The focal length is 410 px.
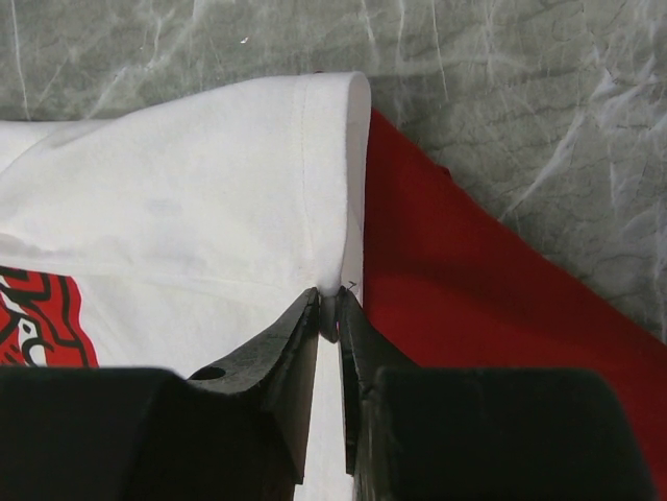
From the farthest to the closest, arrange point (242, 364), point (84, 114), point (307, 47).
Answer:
point (84, 114), point (307, 47), point (242, 364)

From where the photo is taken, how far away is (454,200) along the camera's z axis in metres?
0.161

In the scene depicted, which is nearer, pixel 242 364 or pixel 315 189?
pixel 242 364

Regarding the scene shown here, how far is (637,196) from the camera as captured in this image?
0.154 metres

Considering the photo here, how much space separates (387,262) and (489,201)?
0.050m

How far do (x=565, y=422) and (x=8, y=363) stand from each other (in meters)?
0.429

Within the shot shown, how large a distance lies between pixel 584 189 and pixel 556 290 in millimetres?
41

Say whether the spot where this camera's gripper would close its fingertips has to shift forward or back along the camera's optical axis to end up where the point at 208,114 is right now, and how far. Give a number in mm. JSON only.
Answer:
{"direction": "forward", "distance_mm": 19}

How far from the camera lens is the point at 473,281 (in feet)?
0.527

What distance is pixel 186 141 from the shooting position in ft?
0.576

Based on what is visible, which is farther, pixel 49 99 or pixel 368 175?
pixel 49 99

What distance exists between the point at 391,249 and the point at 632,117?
0.327ft

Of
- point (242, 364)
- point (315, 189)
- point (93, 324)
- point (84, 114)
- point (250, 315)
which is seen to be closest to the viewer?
point (242, 364)

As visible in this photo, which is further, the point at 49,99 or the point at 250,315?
the point at 49,99

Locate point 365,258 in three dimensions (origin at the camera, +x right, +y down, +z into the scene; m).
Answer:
(0.010, 0.004, 0.171)

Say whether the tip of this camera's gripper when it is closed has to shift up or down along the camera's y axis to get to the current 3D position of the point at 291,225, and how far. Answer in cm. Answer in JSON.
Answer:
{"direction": "up", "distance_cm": 2.8}

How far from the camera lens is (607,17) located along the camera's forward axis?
0.140 m

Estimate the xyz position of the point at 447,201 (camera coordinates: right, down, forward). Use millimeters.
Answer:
(42, -18, 161)

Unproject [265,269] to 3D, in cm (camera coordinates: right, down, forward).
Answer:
(-3.4, 0.9, 18.0)

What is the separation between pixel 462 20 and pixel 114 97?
181 millimetres

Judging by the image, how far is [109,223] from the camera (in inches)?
8.32

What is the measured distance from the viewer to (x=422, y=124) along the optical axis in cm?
17.1

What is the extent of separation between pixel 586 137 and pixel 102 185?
218 mm

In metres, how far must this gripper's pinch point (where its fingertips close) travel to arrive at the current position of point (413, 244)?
0.043

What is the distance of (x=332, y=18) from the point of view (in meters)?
0.169

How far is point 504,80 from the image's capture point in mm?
156

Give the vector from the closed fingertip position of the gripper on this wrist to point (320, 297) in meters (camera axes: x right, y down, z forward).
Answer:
(-0.003, 0.000, 0.008)
